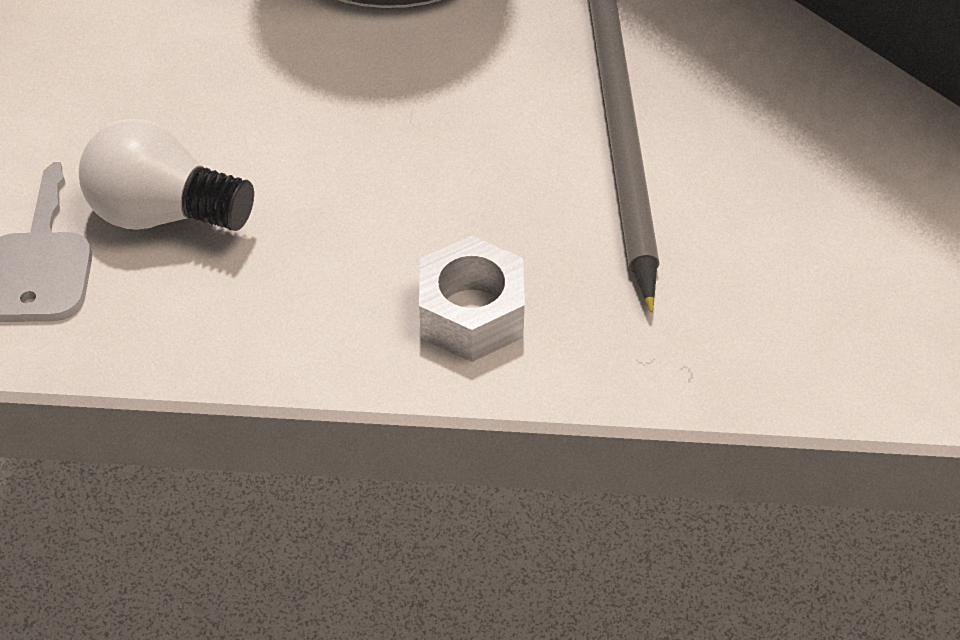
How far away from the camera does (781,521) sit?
1251mm

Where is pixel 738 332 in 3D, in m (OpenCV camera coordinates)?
(0.065, 0.003, 0.372)

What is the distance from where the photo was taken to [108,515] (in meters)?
1.256

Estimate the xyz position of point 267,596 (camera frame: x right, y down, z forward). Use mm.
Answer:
(-173, 226, 1210)

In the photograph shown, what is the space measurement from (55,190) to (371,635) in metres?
0.842

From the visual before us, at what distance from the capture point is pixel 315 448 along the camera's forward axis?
1.209ft

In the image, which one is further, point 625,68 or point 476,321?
point 625,68

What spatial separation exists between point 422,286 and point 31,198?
11.5cm

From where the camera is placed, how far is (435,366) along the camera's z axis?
366mm

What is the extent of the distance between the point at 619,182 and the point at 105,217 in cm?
13.4

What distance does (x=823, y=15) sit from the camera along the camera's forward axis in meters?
0.442

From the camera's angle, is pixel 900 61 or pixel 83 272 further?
pixel 900 61

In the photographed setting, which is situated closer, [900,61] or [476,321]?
[476,321]

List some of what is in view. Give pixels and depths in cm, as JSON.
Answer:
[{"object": "key", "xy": [44, 263], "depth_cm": 38.2}]

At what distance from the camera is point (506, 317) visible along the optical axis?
0.360 meters

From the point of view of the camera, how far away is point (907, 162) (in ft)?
1.335

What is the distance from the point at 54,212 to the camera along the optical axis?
0.394m

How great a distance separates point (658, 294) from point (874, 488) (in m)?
0.072
